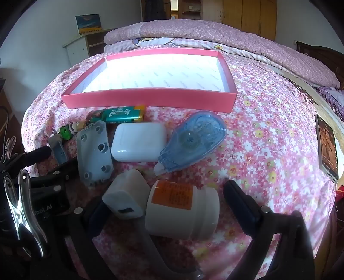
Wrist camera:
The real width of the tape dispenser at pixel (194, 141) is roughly 3.7 centimeters.
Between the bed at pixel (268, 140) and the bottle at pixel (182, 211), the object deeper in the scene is the bed.
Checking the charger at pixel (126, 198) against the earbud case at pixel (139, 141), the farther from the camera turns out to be the earbud case.
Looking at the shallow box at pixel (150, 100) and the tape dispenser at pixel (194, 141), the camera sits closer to the tape dispenser.
